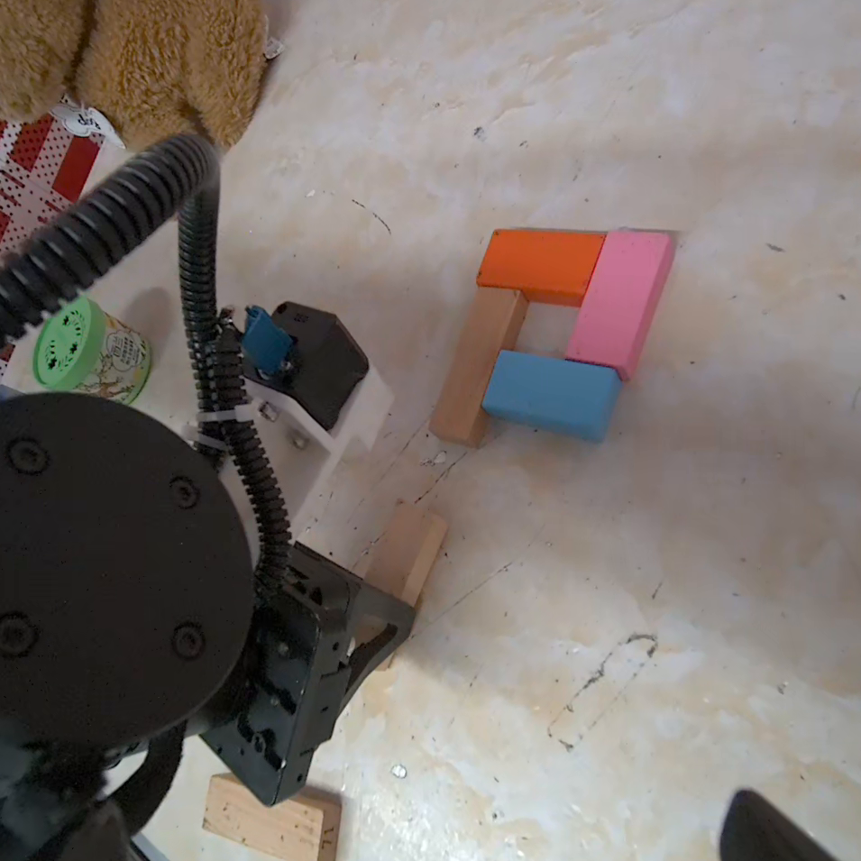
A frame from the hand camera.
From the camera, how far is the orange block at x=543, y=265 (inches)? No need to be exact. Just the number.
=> 12
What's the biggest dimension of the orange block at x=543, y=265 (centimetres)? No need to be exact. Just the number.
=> 6
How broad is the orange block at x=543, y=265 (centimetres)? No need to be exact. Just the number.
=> 3
